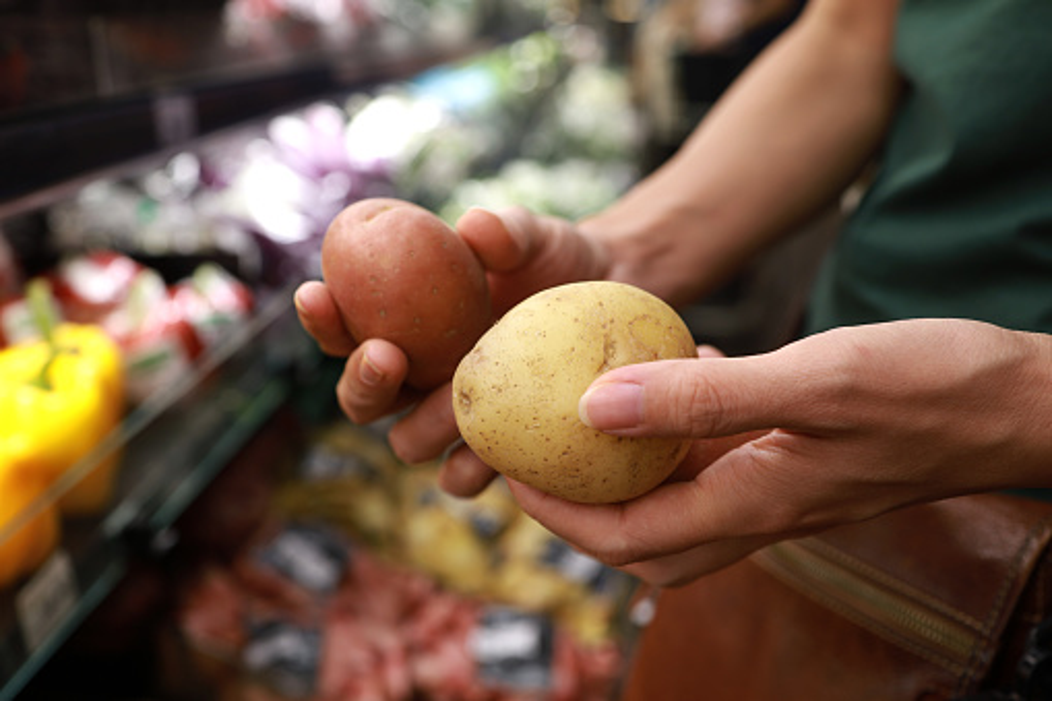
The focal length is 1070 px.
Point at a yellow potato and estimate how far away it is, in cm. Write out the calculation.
Position in the image: (552, 385)
Opposite edges: (513, 478), (631, 286)
Size in pixels = sqrt((631 - 513)^2 + (478 - 286)^2) = 225 px
Physical size: about 7.0 cm
Distance = focal length * physical size / size in pixels = 1070 * 7.0 / 225 = 33.3 cm
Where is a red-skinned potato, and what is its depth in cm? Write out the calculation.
Position in the image: (408, 284)
Opposite edges: (344, 209), (463, 354)
Size in pixels = sqrt((463 - 344)^2 + (354 - 209)^2) = 188 px
Physical size: about 6.8 cm
Distance = focal length * physical size / size in pixels = 1070 * 6.8 / 188 = 38.7 cm
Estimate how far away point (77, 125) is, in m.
0.430
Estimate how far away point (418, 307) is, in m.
0.382
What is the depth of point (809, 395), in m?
0.292
